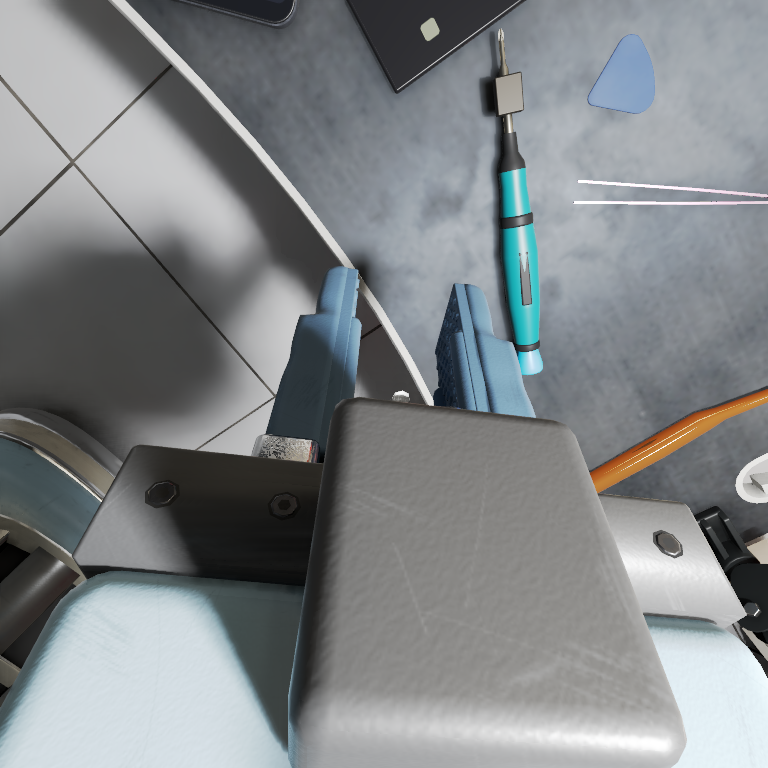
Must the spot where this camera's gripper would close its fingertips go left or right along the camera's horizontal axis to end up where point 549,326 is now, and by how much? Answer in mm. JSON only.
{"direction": "right", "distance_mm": 82}

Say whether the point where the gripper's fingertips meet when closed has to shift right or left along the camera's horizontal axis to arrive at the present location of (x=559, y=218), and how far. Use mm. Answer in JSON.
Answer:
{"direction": "right", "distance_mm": 79}

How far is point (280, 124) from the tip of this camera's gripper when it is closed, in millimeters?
118

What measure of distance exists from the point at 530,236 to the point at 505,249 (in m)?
0.012

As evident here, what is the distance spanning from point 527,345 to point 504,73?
120mm

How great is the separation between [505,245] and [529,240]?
0.011 m

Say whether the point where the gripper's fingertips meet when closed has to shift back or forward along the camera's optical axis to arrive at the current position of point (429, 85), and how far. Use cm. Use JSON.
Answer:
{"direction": "forward", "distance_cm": 4.4}

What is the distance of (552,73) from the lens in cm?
19.7

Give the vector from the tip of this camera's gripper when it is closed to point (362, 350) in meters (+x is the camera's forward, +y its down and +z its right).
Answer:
(0.351, -0.012, -0.029)

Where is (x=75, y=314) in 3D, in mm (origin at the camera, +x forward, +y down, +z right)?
(498, -76, -336)

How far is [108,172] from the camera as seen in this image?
440 millimetres

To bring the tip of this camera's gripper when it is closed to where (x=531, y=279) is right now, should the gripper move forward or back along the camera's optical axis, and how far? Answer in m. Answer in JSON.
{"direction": "forward", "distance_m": 0.061}

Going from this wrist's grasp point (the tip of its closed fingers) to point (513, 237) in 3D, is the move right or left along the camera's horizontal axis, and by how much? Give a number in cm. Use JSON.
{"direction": "right", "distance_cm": 5.4}

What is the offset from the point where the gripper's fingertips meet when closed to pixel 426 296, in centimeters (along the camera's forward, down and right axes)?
(8.1, -2.1, 1.7)

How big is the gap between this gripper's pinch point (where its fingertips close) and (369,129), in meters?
0.105

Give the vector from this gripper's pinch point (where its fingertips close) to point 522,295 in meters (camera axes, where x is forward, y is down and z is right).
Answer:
(0.064, -0.018, 0.061)

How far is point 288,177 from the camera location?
0.216 meters

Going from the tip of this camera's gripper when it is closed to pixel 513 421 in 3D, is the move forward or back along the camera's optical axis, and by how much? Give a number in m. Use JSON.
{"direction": "back", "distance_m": 0.099}

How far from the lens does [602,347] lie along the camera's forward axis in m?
0.246

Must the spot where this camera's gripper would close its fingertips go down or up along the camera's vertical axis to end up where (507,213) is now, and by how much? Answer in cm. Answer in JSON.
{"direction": "up", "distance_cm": 5.3}
